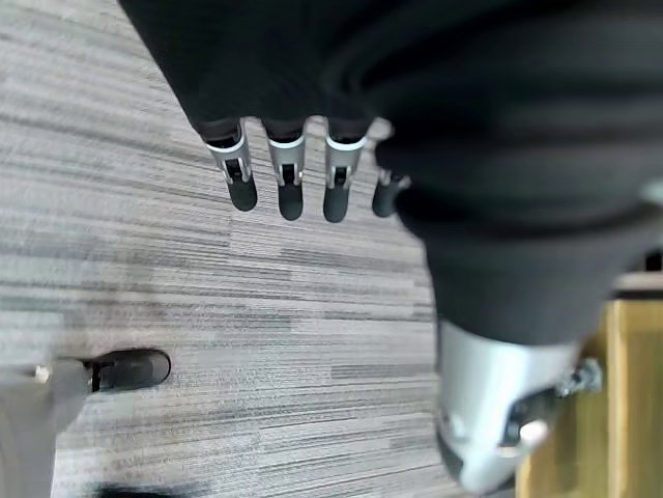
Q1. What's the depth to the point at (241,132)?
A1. 0.111m

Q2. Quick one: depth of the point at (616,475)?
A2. 0.564m

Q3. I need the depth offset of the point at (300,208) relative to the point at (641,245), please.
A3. 0.120m

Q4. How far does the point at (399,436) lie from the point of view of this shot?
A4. 0.715m

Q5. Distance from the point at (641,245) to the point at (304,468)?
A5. 0.685m

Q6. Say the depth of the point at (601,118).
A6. 0.046m

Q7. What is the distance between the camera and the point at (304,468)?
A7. 0.618m

